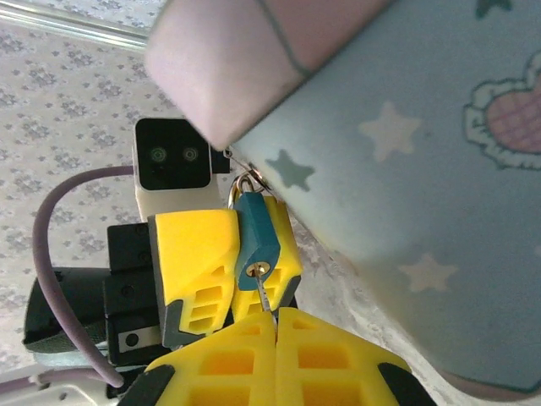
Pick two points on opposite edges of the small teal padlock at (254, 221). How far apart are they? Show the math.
Real size ≈ 3.4 cm
Opposite edges: (251, 182), (259, 276)
Apparent size = √((259 − 251)² + (276 − 182)²) = 94 px
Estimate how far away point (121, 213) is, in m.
0.728
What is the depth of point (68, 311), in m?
0.164
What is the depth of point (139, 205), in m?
0.196
